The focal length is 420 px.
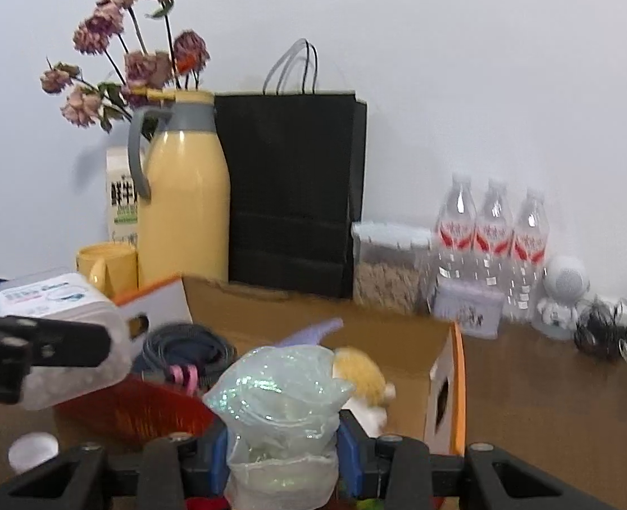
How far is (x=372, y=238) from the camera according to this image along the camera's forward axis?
0.590 m

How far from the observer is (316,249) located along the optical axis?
641mm

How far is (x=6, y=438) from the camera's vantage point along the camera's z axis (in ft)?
0.821

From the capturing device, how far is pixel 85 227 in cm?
92.0

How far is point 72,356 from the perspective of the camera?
0.428 feet

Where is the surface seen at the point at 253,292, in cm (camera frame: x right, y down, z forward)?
(-6.8, 4.2, 46.9)

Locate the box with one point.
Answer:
(445, 393)

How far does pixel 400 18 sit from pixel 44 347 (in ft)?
2.391

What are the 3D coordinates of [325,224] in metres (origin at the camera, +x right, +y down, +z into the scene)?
(0.017, -0.046, 0.630)

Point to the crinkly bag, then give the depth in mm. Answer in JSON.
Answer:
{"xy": [280, 421], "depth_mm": 118}

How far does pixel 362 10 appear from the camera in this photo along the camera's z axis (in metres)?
0.654

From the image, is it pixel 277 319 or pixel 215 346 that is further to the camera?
pixel 277 319

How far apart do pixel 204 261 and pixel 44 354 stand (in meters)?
0.464

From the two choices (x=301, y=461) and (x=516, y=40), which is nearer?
(x=301, y=461)

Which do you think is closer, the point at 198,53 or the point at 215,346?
the point at 215,346

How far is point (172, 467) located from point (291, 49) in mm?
760

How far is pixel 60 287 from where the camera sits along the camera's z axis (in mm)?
179

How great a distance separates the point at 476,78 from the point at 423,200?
0.237 m

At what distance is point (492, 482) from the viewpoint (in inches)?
2.70
